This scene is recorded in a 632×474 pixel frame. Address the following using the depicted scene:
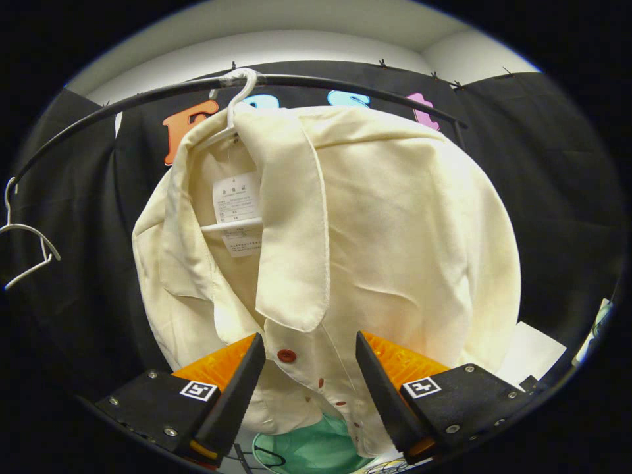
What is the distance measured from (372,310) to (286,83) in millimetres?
278

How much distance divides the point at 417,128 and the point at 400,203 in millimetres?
59

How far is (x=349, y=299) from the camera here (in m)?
0.150

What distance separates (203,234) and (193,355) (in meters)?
0.172

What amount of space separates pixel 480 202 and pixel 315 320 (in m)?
0.126

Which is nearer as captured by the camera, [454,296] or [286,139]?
[454,296]

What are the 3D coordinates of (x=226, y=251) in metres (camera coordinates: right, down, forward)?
(-0.088, 0.016, 0.194)

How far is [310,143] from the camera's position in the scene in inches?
4.65

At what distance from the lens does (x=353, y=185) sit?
0.422 feet

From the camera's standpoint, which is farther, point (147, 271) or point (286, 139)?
point (147, 271)

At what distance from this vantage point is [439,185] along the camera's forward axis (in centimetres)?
9.9

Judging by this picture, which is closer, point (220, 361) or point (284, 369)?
point (220, 361)

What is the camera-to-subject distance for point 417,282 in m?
0.112

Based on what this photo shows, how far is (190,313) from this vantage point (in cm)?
19.7

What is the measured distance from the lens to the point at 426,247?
106mm

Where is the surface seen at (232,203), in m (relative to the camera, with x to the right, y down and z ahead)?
(-0.076, -0.035, 0.178)

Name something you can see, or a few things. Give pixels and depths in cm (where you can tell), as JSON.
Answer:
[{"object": "hamper", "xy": [312, 451]}, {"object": "shirt", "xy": [384, 251], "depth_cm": 13.0}, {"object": "bare hanger", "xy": [25, 247]}]

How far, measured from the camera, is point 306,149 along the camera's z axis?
11.8 centimetres
